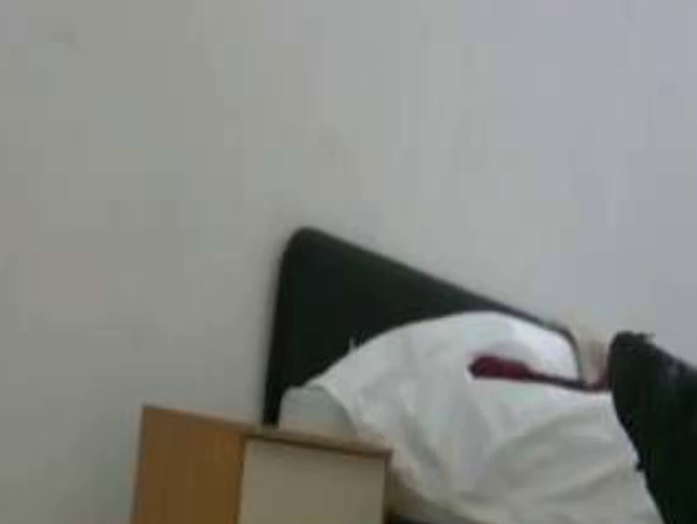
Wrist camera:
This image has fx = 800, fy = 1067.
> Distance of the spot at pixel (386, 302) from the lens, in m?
approx. 2.10m
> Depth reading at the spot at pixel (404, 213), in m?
approx. 2.22m
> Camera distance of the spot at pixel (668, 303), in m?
approx. 3.15m
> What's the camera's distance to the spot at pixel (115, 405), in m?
approx. 1.64m
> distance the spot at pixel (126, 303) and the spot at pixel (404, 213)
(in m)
approx. 0.85m
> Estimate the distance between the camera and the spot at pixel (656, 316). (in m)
approx. 3.12m
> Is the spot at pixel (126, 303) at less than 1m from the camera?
no
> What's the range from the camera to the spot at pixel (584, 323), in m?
approx. 2.80m
